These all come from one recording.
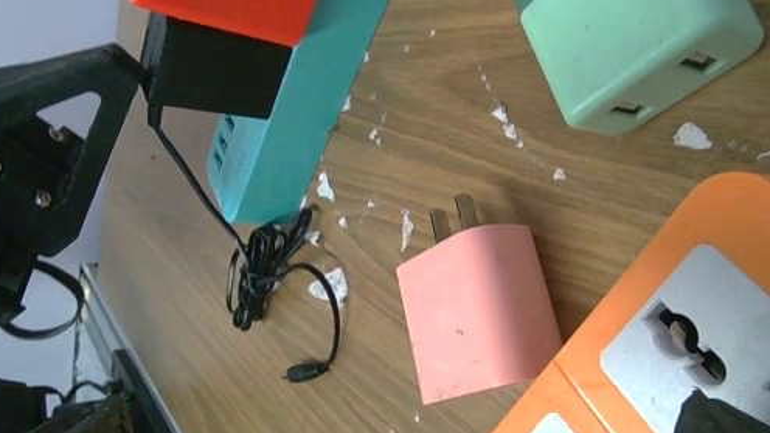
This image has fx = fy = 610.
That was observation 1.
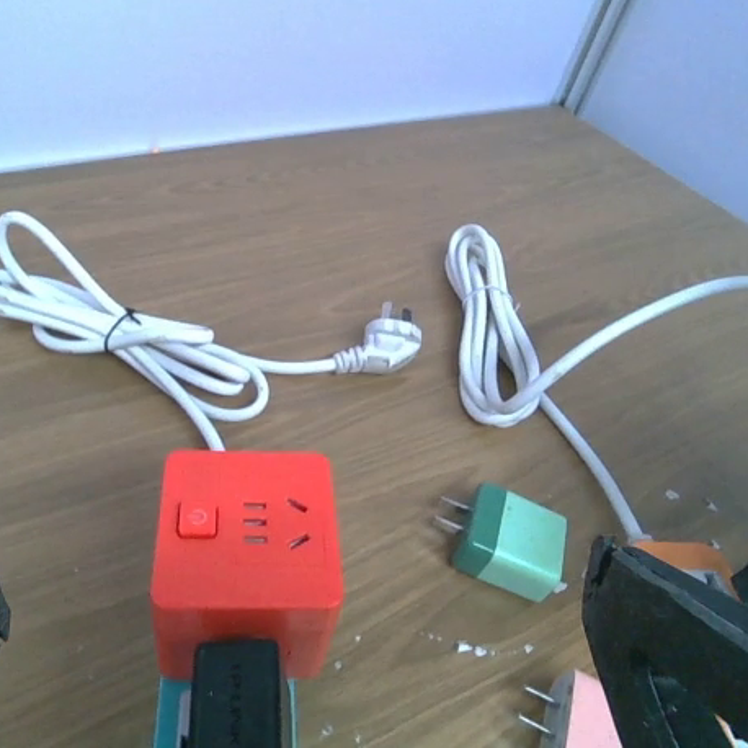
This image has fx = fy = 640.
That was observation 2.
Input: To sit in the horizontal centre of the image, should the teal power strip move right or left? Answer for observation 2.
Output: Right
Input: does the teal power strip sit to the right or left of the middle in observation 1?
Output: Left
